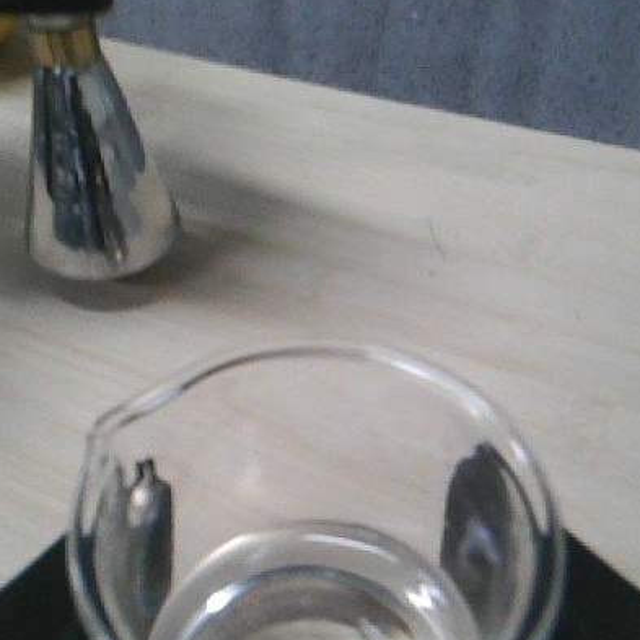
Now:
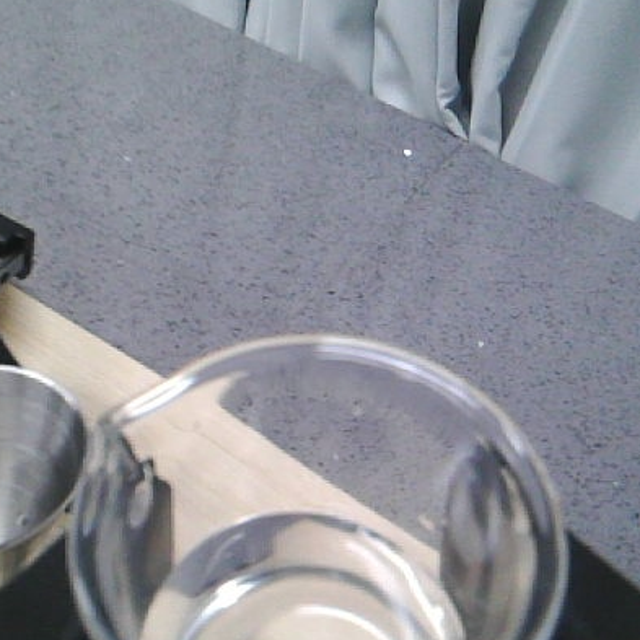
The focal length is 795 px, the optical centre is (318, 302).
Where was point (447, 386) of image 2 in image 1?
moved
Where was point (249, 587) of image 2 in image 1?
moved
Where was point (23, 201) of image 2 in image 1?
hidden
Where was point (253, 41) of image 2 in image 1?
out of view
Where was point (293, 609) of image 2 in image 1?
moved
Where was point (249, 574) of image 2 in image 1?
moved
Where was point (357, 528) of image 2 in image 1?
moved
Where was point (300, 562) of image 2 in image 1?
moved
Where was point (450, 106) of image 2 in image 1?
out of view
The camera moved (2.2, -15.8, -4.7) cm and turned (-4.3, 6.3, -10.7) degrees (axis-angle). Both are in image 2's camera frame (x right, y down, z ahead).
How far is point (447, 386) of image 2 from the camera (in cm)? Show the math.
In image 1: it moved, so can't triangulate
Depth ≈ 9.5 cm
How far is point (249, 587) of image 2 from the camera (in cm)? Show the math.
In image 1: it moved, so can't triangulate
Depth ≈ 12.7 cm
